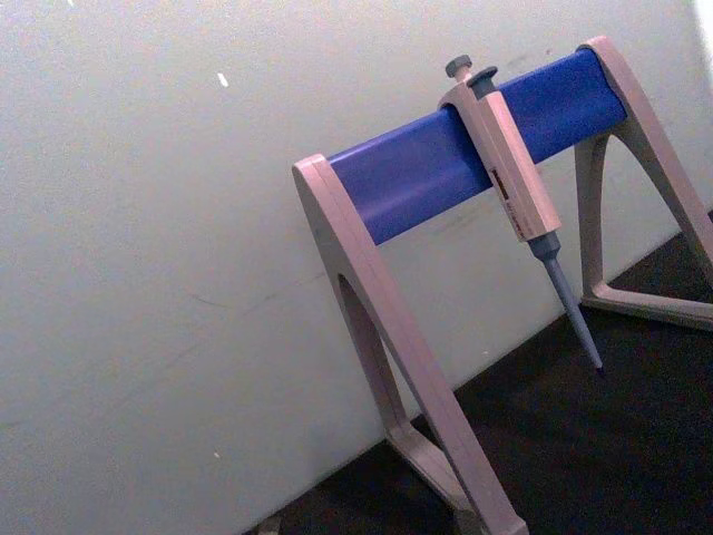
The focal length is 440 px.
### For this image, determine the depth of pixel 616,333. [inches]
It's about 14.4 inches away.

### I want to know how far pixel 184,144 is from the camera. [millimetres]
I'd say 337 millimetres.

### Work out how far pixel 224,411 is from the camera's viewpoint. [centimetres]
Around 39.9 centimetres.

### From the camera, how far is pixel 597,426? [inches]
Depth: 11.4 inches.

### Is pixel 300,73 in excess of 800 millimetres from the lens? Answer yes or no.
no

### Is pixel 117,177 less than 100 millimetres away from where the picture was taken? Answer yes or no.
no

